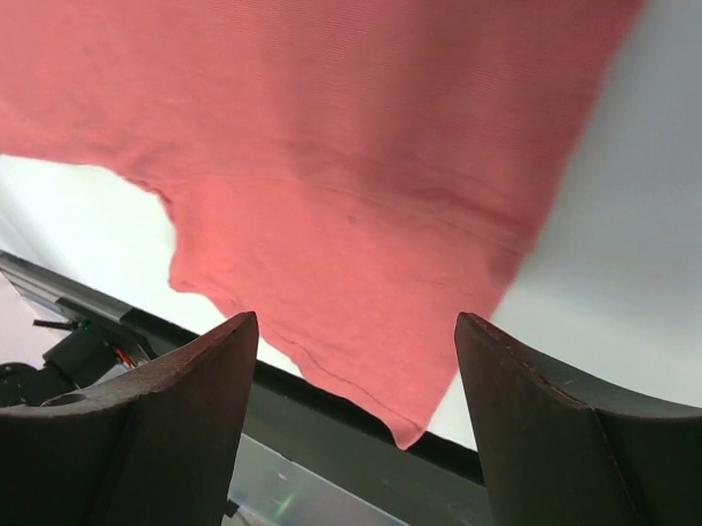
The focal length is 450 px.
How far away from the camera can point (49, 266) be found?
0.538 meters

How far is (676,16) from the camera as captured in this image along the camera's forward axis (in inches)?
3.88

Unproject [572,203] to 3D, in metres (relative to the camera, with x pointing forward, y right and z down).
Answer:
(0.140, 0.074, -0.020)

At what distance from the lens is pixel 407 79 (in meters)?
0.138

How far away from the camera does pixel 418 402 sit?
0.830ft

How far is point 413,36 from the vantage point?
12.8 centimetres

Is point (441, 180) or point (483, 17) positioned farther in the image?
point (441, 180)

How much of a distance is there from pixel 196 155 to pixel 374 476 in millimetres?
279

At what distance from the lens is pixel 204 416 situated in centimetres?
10.1

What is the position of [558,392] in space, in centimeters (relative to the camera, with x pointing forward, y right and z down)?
(7.8, 3.8, 2.4)

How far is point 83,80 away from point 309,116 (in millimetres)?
162

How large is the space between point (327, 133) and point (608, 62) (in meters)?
0.097

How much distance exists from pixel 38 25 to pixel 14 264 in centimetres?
46.7

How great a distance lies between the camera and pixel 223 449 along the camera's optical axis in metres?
0.114

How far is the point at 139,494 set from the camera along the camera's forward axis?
0.073 metres

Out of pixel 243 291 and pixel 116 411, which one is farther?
pixel 243 291

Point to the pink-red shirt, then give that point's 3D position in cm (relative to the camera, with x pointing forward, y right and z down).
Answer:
(330, 134), at (16.8, -0.8, -5.0)

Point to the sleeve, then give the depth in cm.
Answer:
[376, 352], 24.6 cm

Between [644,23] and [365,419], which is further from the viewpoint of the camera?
[365,419]
